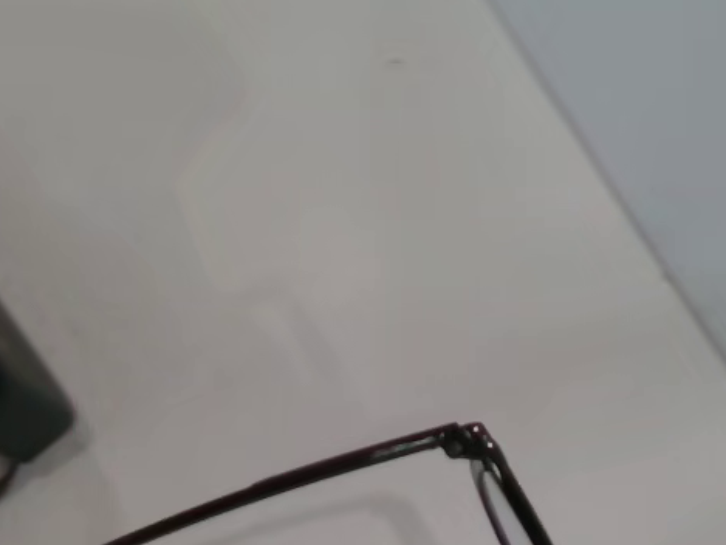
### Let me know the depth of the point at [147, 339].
Around 29.0 cm.

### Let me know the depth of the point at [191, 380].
Around 28.9 cm.

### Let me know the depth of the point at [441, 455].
Around 31.3 cm.

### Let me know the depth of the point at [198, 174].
Around 32.5 cm.

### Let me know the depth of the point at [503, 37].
Around 43.3 cm.

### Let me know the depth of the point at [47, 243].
Around 29.1 cm.

